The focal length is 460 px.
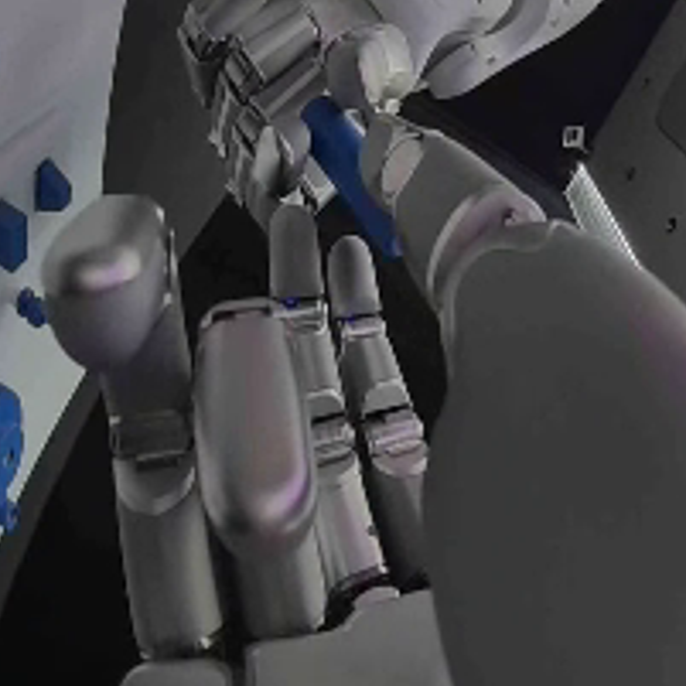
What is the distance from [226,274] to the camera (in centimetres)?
95.8

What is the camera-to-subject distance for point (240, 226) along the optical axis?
1.043 meters

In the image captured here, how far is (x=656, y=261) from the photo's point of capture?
1.824m

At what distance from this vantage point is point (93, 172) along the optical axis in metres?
0.291

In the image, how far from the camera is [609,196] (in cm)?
221.1
